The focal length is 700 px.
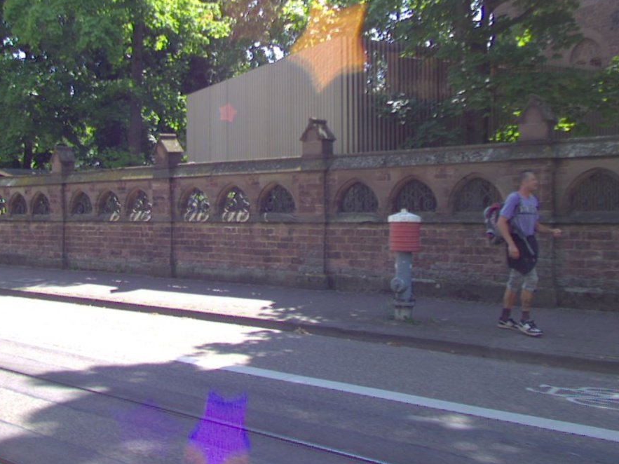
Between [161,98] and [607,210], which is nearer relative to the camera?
[607,210]

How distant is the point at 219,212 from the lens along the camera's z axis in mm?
13207

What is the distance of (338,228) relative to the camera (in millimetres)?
11823

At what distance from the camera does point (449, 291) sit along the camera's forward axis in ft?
35.6

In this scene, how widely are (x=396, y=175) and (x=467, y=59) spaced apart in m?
5.05

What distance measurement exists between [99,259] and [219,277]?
3.49m

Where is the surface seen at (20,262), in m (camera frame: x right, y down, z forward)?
(-7.17, 0.76, 16.58)

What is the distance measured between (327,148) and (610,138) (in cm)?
419

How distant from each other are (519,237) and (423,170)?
8.96 ft

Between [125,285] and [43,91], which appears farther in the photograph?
[43,91]

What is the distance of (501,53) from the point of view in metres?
12.2

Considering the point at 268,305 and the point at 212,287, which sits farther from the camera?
the point at 212,287

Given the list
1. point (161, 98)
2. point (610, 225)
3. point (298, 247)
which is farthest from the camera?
point (161, 98)

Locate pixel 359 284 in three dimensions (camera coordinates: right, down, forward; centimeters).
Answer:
(77, 82, 1164)

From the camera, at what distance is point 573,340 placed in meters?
8.34

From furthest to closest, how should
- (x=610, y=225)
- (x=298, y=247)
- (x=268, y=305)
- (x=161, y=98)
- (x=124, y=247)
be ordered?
1. (x=161, y=98)
2. (x=124, y=247)
3. (x=298, y=247)
4. (x=268, y=305)
5. (x=610, y=225)

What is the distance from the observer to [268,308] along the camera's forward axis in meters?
10.5

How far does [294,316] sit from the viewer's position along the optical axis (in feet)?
32.3

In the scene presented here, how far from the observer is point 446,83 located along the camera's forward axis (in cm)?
1483

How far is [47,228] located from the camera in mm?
15971

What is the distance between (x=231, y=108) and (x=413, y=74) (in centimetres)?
484

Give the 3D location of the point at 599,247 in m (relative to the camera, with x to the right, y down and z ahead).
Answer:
(3.67, 0.19, 9.82)

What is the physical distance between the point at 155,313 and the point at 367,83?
6184 mm
